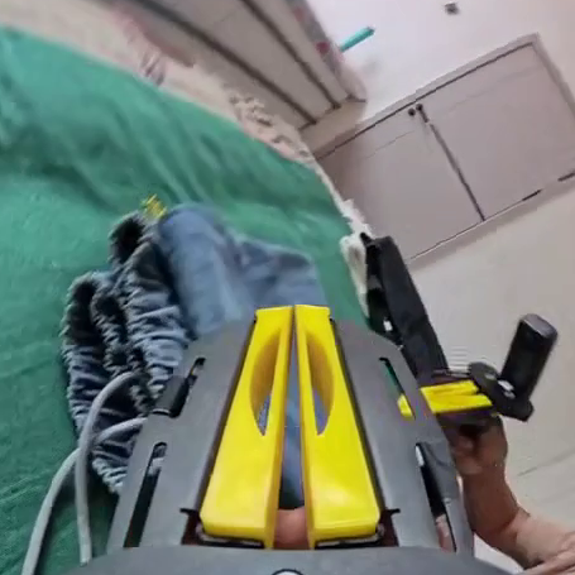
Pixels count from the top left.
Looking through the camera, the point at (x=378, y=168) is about 2.92m away.
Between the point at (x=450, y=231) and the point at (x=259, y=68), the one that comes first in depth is the point at (x=259, y=68).
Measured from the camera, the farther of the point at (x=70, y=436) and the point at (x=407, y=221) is the point at (x=407, y=221).
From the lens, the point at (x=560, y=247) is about 2.56m away.
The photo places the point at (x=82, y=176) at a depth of 0.34m.
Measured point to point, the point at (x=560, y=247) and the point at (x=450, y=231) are 1.03m apart.
